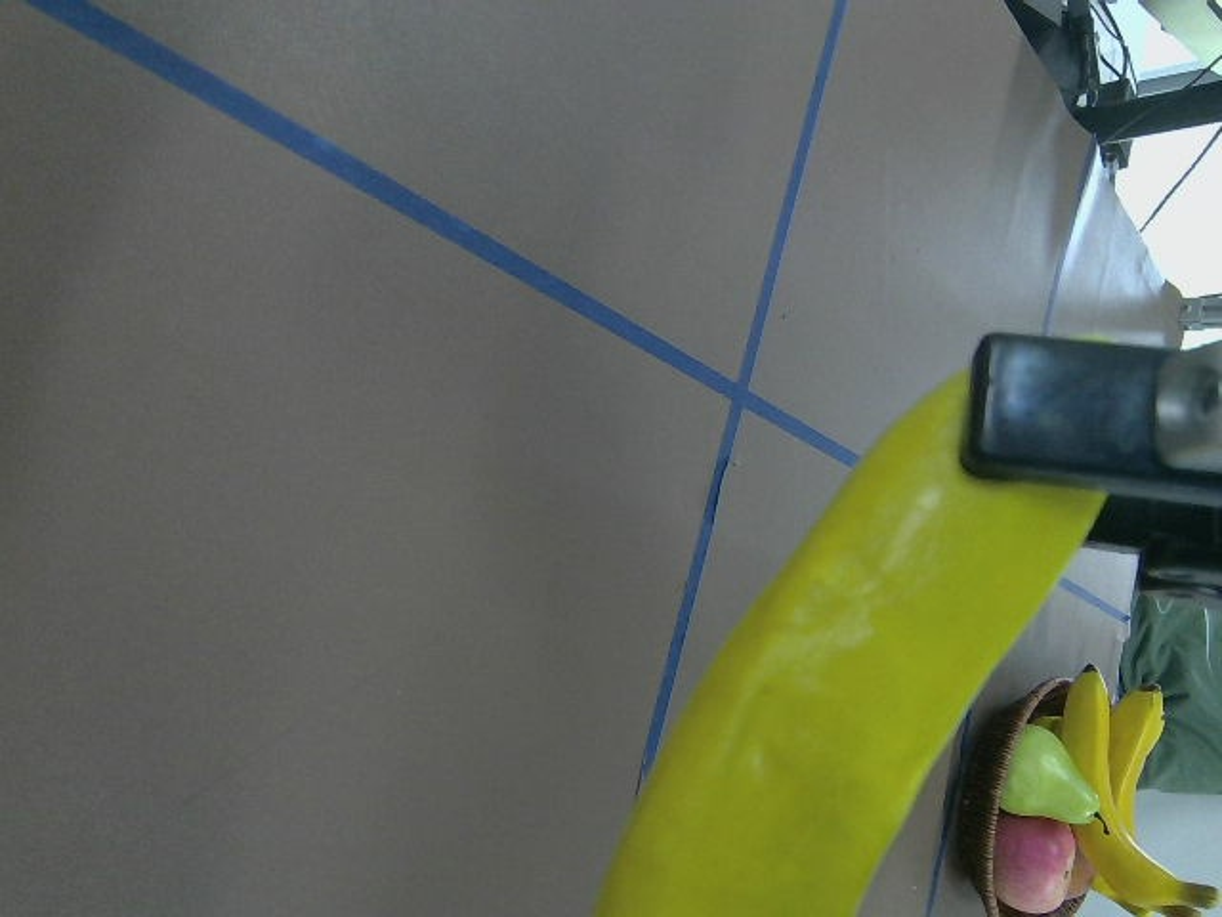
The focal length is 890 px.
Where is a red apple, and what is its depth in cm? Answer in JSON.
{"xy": [1033, 851], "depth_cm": 71.7}
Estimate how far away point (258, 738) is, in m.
0.326
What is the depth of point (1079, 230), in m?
0.832
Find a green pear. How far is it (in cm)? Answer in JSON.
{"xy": [1045, 784], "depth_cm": 70.5}
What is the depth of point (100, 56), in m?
0.273
